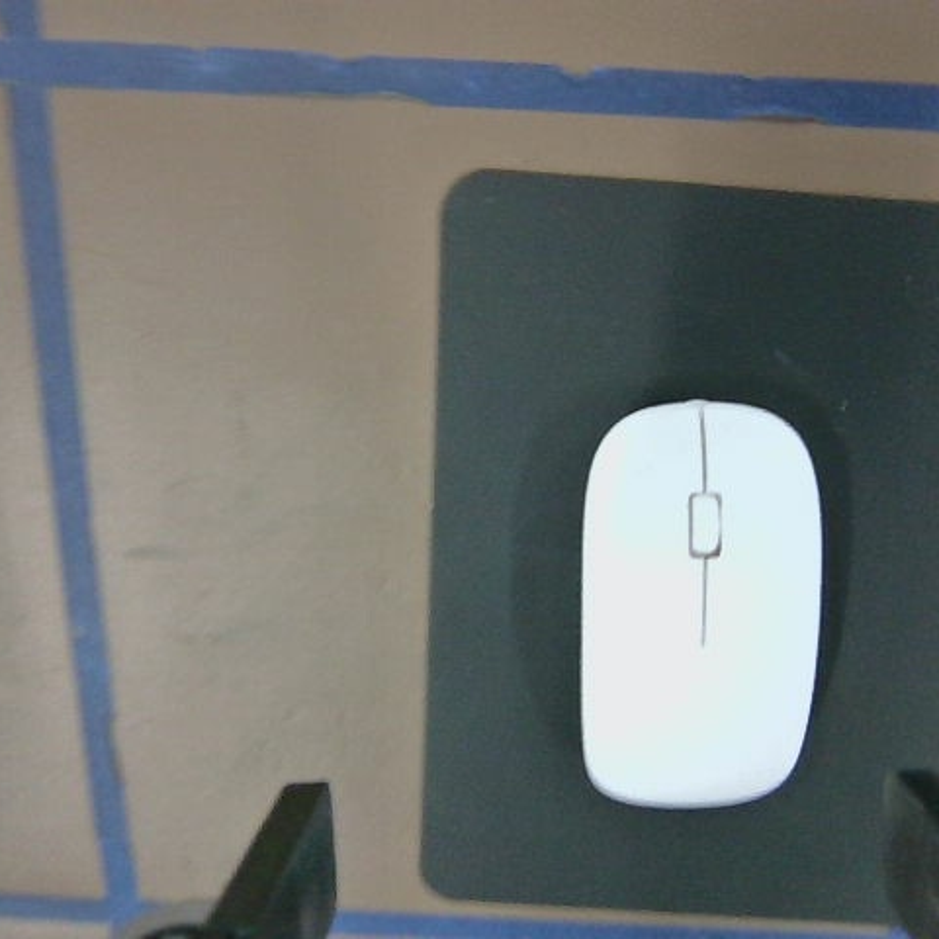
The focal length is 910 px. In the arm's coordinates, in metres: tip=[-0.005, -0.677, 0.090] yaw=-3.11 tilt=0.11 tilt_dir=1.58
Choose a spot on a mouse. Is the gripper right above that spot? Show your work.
Mouse: at (703, 517)
Where the gripper would land: (586, 645)
Gap right in the picture ≈ 0.028 m
Gap up in the picture ≈ 0.033 m
Picture right, in the arm's axes = (cos(yaw), sin(yaw)) = (cos(-3.11), sin(-3.11)) = (-1.000, -0.032)
Picture up, in the arm's axes = (-sin(yaw), cos(yaw)) = (0.032, -1.000)
Move = gap right × picture right + gap up × picture up = 0.028 × (-1.000, -0.032) + 0.033 × (0.032, -1.000) = (-0.027, -0.034) m
Target = tip + move = (-0.005, -0.677) + (-0.027, -0.034) = (-0.032, -0.711) m
Distance to move = √((-0.027)² + (-0.034)²) = 0.043 m
Lined up (within 0.02 m)? 0.043 ≥ 0.02, so no
